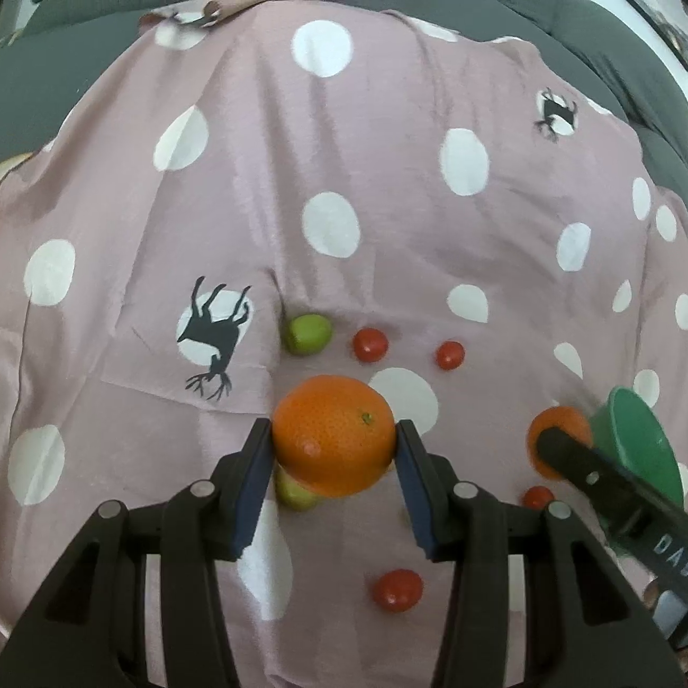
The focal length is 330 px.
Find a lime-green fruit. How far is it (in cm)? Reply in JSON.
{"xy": [309, 333], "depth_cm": 26.4}
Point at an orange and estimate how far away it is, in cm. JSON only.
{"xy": [332, 426], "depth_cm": 9.9}
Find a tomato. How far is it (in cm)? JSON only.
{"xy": [397, 591], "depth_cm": 14.8}
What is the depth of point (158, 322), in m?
0.246
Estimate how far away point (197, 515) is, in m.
0.065
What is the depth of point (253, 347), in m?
0.230
